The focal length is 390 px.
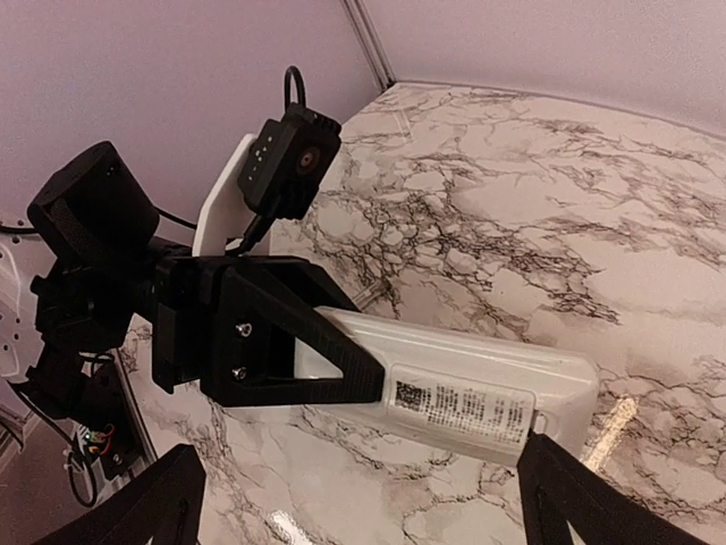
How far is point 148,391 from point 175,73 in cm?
47.8

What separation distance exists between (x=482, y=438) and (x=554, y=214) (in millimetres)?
310

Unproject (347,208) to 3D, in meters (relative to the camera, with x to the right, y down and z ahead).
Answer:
(-0.009, -0.081, 0.510)

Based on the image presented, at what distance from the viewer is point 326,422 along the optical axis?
0.322 metres

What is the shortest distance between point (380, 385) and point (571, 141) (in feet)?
1.420

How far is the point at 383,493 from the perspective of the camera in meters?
0.263

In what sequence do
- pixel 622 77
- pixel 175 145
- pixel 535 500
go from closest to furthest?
pixel 535 500 < pixel 622 77 < pixel 175 145

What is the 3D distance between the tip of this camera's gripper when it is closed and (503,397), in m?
0.058

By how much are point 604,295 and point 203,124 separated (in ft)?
2.024

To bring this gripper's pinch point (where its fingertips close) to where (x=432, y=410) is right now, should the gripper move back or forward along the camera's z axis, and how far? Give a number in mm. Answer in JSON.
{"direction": "forward", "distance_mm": 45}

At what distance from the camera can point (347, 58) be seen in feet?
2.377

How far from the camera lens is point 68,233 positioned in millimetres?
174

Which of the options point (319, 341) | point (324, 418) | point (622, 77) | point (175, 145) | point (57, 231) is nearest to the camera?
point (319, 341)

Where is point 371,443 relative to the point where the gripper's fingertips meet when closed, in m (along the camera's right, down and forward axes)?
(0.012, 0.088, 0.200)

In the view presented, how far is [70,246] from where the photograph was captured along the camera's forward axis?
18.9 cm

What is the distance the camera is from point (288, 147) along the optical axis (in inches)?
6.49

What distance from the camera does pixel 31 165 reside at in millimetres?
428

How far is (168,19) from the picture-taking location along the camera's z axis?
0.483m

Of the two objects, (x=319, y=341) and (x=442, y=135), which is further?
(x=442, y=135)

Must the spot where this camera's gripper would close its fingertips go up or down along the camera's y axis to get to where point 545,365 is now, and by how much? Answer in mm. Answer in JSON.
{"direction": "up", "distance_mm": 18}

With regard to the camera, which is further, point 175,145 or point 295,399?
point 175,145

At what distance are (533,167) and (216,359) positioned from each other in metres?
0.408

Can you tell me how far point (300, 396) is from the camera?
16.1 centimetres

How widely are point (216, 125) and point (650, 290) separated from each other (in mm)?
652

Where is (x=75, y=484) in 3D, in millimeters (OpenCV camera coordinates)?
(-368, 282, 370)

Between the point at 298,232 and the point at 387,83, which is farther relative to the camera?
the point at 387,83

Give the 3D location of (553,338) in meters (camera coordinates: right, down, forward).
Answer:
(0.162, 0.056, 0.288)
